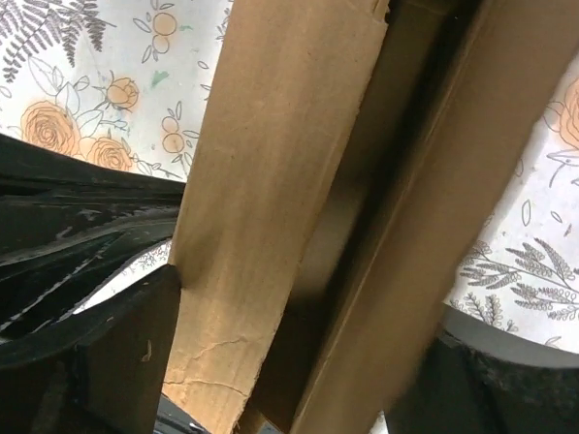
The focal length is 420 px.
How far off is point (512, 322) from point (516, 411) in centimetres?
19.6

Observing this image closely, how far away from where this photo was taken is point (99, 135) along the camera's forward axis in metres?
0.24

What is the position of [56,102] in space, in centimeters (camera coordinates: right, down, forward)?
(-13.5, -6.6, 23.7)

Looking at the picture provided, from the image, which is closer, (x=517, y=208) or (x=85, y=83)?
(x=517, y=208)

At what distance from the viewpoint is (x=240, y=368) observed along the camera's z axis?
0.13 m

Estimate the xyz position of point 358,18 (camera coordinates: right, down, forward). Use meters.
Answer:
(0.016, -0.046, 0.099)

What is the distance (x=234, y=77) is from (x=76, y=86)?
6.31 inches

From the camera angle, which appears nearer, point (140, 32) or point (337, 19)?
point (337, 19)

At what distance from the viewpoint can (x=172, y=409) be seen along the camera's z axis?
0.29m

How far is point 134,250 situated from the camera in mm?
158

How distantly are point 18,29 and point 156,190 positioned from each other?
0.533 ft

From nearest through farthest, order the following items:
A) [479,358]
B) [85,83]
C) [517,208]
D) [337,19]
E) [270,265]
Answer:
[479,358], [337,19], [270,265], [517,208], [85,83]

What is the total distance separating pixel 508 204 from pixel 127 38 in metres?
0.21

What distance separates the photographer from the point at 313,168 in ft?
0.36

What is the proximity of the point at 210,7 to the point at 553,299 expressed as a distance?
0.23 meters

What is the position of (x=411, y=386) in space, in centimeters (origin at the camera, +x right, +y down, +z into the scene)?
(2.8, 3.9, 9.6)

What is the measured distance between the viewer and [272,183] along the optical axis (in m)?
0.12

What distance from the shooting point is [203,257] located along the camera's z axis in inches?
5.12

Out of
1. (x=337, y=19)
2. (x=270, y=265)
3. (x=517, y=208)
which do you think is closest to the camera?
(x=337, y=19)

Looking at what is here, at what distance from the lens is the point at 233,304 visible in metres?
0.13

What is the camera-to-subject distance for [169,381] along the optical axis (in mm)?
143

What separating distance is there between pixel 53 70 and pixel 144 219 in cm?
15.2

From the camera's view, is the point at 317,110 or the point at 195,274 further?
the point at 195,274
